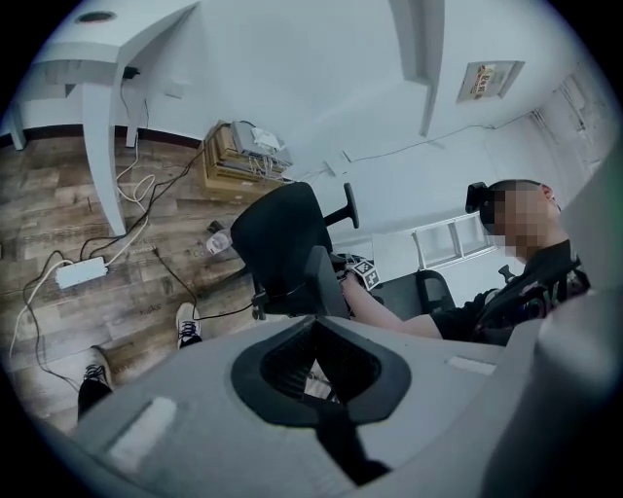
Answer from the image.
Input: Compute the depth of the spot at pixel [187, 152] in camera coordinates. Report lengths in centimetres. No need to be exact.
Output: Estimated at 65 centimetres.
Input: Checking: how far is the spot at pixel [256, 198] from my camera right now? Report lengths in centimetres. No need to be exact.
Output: Depth: 104 centimetres.
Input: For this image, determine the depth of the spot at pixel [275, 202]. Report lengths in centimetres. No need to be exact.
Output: Looks like 49 centimetres.
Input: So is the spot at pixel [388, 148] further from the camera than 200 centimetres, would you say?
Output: Nope
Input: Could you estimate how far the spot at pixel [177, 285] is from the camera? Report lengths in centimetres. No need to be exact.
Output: About 53 centimetres.
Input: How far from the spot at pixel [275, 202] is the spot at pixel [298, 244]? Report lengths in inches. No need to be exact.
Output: 7 inches or so.
